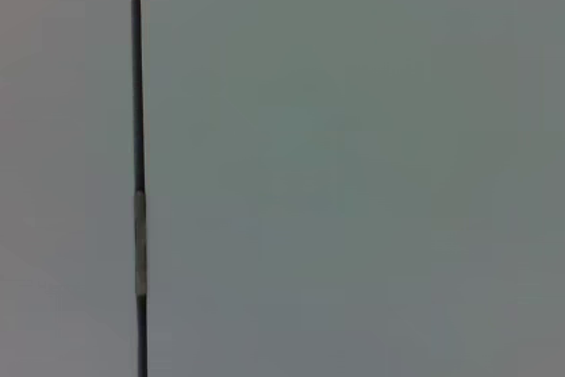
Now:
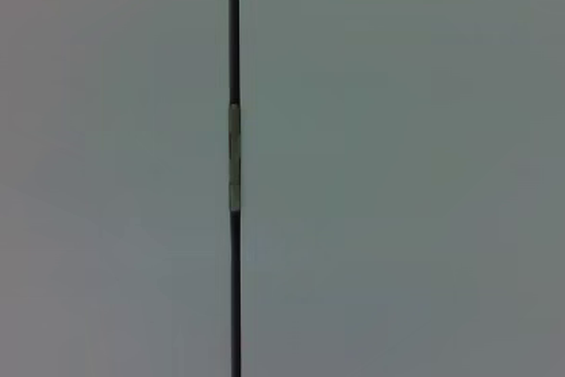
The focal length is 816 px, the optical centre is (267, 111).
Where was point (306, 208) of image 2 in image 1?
[209, 290]
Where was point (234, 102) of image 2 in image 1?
[139, 189]
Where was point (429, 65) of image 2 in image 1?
[321, 151]
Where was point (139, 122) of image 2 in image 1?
[46, 210]
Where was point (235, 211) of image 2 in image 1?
[141, 295]
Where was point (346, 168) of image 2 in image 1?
[247, 249]
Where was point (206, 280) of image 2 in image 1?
[112, 365]
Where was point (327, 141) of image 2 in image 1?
[229, 224]
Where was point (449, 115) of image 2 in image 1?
[341, 197]
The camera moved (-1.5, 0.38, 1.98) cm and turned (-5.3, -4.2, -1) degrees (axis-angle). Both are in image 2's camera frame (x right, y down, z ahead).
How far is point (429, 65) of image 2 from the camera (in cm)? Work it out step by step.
Same point in image 1: (321, 151)
Lens distortion: small
Without the rotation = (321, 151) rotated by (5.3, 4.2, 1) degrees = (381, 77)
Parallax in x = 381 - 429 = -48 px
Pixels from centre = 381 - 267 = 114 px
Depth = (focal length × move right - pixels from centre × move ahead) / parallax = (816 × (-1.5) - 114 × 1.98) / (-48) = (-1224 - 225.72) / (-48) = -1449.72 / (-48) = 30.2 cm
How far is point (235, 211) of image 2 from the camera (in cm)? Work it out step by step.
Same point in image 1: (141, 295)
Lens distortion: small
Without the rotation = (141, 295) rotated by (5.3, 4.2, 1) degrees = (201, 214)
Parallax in x = 201 - 235 = -34 px
Pixels from centre = 201 - 267 = -66 px
Depth = (focal length × move right - pixels from centre × move ahead) / parallax = (816 × (-1.5) - (-66) × 1.98) / (-34) = (-1224 - (-130.68)) / (-34) = -1093.32 / (-34) = 32.2 cm
